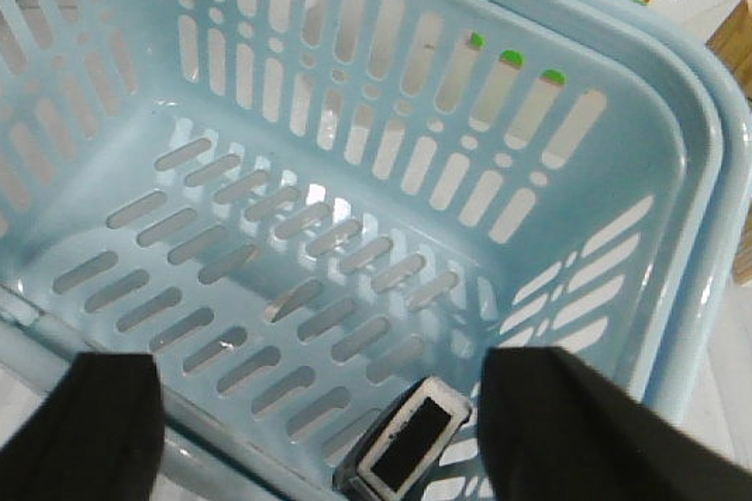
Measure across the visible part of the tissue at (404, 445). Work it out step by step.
Actual size ≈ 2.9 cm
Edges: (375, 422), (430, 466)
Size in the image = √((430 − 375)² + (466 − 422)²) = 70 px
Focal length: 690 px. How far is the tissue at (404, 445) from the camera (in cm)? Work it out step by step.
Distance = focal length × actual size / size in the image = 690 × 2.9 / 70 = 28.6 cm
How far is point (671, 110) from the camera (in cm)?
26.7
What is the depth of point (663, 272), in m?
0.225
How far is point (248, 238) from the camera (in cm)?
41.3
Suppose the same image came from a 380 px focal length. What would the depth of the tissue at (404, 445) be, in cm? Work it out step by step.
Distance = focal length × actual size / size in the image = 380 × 2.9 / 70 = 15.7 cm
